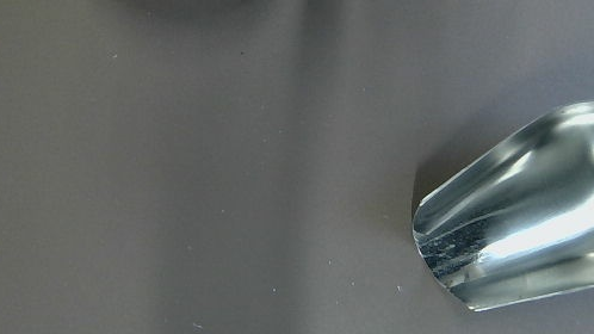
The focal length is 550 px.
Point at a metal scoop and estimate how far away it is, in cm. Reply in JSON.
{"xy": [560, 208], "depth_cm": 32.1}
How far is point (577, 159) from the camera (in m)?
0.320
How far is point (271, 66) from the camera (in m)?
0.367
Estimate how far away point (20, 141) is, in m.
0.371
